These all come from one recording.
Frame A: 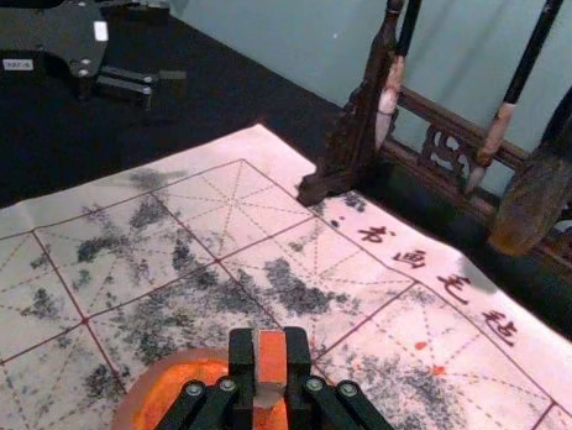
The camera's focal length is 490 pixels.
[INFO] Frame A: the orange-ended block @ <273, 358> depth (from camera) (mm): 148
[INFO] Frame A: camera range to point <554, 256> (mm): 302
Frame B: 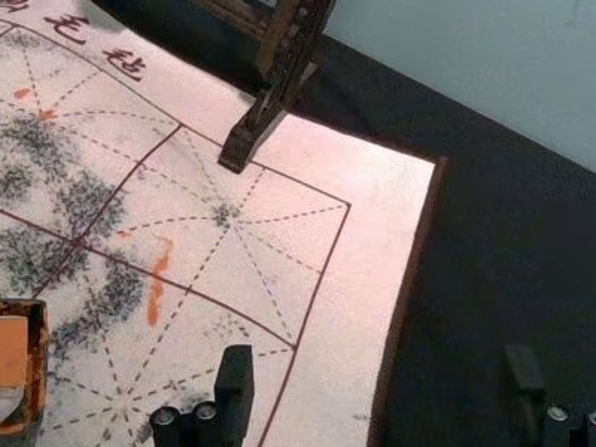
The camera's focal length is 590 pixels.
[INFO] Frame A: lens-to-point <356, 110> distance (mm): 372
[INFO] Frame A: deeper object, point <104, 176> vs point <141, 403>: point <104, 176>
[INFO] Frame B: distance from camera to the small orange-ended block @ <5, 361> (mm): 171
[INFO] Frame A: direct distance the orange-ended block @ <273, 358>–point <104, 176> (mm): 308
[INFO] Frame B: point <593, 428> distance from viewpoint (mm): 131
